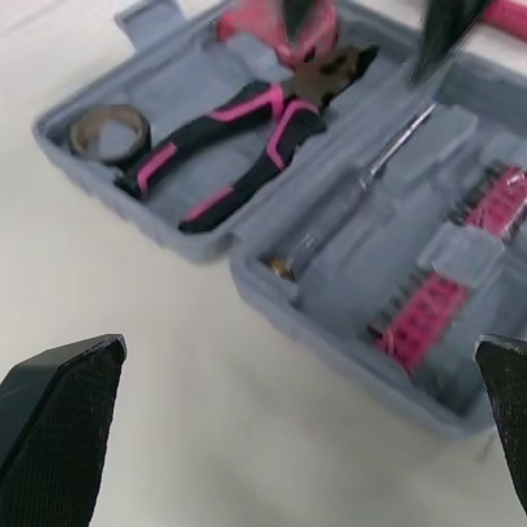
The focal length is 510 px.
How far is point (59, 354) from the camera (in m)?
0.082
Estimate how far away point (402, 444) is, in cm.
18.2
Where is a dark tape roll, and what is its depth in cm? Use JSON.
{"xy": [128, 116], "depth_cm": 26.3}
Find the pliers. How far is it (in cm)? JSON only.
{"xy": [296, 101], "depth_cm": 25.9}
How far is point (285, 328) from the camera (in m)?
0.202
